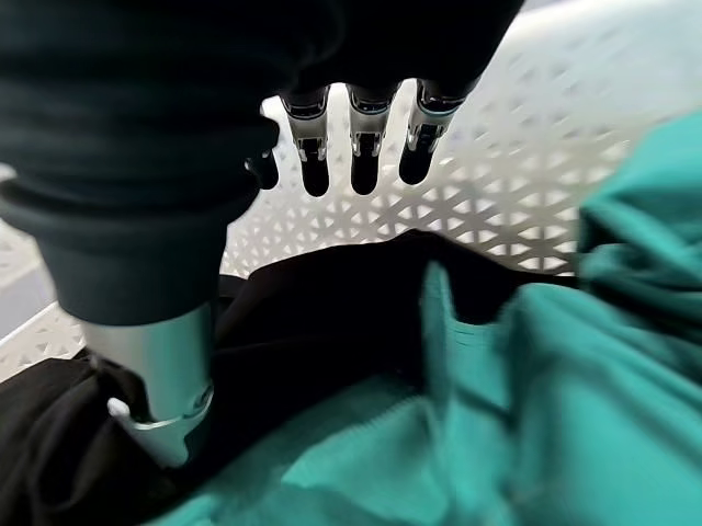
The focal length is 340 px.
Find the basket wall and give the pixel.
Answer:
(528, 164)

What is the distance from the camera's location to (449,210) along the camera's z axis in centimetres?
22.3

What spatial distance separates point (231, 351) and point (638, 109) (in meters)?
0.213

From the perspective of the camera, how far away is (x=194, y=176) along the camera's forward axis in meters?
0.060

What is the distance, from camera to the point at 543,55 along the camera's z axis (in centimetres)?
16.4

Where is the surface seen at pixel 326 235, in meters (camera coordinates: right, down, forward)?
(-0.006, -0.036, 0.281)

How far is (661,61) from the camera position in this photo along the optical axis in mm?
144

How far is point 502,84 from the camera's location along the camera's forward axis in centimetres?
18.0

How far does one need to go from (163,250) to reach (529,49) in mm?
192

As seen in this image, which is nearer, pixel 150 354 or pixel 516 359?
pixel 150 354

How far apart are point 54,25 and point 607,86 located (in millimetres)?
210

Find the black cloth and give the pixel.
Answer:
(329, 318)

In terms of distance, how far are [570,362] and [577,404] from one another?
1.4 cm

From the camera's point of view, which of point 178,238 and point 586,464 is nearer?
point 178,238

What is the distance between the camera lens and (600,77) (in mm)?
160

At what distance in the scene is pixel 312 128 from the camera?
0.156 m

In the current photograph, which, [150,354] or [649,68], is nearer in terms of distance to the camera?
[150,354]

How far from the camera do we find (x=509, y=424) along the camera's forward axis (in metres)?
0.115

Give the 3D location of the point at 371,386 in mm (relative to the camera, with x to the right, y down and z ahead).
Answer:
(14, 41, 130)
